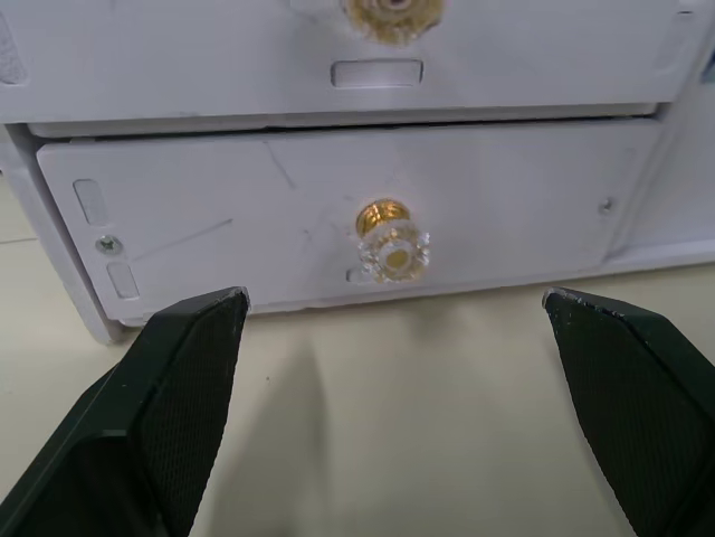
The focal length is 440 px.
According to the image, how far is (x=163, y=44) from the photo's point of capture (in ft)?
0.278

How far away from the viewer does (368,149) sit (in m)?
0.105

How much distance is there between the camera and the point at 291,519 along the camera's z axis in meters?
0.101

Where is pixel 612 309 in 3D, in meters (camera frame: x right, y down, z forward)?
(0.047, 0.008, 0.080)

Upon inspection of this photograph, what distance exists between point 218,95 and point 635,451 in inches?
3.96

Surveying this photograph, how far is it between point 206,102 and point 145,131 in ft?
0.054

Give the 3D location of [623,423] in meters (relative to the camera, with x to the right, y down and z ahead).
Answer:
(0.044, 0.026, 0.072)

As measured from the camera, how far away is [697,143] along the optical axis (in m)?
0.131

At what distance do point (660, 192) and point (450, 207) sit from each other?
7.5 centimetres

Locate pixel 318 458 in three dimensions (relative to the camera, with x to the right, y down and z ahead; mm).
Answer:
(-10, 50, 113)

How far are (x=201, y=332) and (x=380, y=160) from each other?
0.193ft

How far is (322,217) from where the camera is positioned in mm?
114

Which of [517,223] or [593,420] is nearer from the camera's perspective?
[593,420]

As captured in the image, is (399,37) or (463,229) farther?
(463,229)

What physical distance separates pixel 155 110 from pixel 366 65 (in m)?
0.045

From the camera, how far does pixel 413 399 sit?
0.125 metres

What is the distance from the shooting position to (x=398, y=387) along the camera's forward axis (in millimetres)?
128

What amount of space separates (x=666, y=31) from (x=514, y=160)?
4.3 cm

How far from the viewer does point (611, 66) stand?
0.334 ft

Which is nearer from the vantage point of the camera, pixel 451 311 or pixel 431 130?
pixel 431 130

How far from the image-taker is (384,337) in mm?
144
